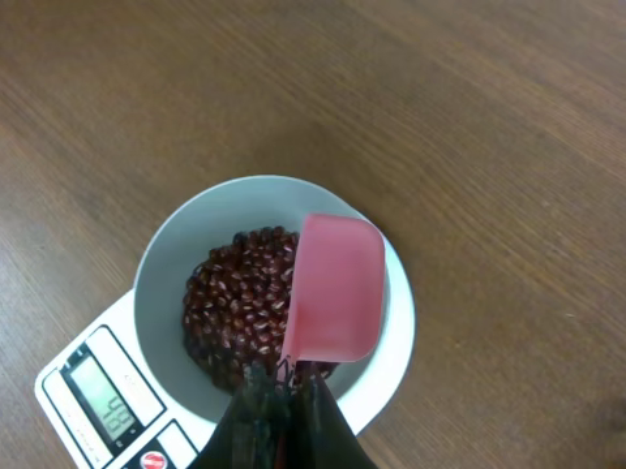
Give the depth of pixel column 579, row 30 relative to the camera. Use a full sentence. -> The image puts pixel column 579, row 30 at a depth of 34.7 cm.
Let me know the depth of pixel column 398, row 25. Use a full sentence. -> From where the picture was taken, pixel column 398, row 25 is about 35.7 cm away.
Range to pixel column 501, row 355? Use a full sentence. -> The depth of pixel column 501, row 355 is 26.3 cm.
